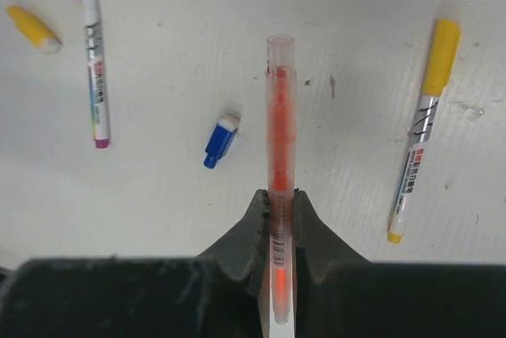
Given a maximum jaw aperture of 2.7 cm, is the blue cap seen at 222,141 too wide to be grasped between the jaws? Return a boolean.
Answer:
False
Express, in the camera's frame, the shift needed to bring the blue cap seen at 222,141 to the location of the translucent orange pen seen at 280,119: left/right, up/down, forward/back. Measure in cm.
Answer:
Right by 4.2 cm, up by 0.1 cm, back by 12.8 cm.
